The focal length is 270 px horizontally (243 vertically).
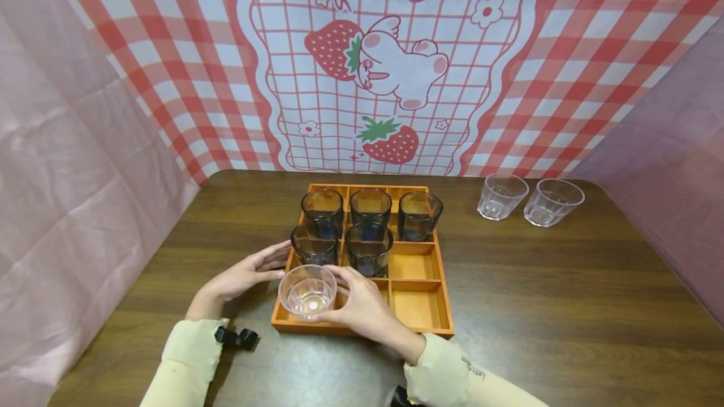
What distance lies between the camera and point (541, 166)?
0.670 metres

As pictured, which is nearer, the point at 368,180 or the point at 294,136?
the point at 294,136

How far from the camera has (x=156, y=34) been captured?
470 mm

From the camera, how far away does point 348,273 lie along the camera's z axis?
1.274 ft

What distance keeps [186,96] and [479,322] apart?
28.70 inches

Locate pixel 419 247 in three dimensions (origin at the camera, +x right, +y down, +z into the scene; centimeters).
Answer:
(12.1, 9.4, 52.4)

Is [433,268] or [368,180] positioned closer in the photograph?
[433,268]

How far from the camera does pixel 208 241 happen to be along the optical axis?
0.574m

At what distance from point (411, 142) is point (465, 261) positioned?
0.308m

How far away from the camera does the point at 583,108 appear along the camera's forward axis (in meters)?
0.550

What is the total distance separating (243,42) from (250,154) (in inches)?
11.68

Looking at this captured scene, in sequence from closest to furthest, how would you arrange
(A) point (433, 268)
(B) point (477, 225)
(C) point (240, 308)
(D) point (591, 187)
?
(C) point (240, 308) → (A) point (433, 268) → (B) point (477, 225) → (D) point (591, 187)

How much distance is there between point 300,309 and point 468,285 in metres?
0.303

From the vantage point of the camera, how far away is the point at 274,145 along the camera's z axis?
2.202 feet

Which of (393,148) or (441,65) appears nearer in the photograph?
(441,65)

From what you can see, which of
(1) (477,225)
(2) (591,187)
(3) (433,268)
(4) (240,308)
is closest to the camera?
(4) (240,308)

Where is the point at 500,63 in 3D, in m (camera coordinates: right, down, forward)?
(0.250, -0.267, 0.476)

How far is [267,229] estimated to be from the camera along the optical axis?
0.601 m

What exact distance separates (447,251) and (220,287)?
41.6 centimetres

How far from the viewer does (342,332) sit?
1.432 ft

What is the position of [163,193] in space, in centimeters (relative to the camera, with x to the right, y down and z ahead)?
(-39.5, -2.2, 56.2)

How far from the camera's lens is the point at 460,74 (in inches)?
19.28

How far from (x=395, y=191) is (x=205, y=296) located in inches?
16.75
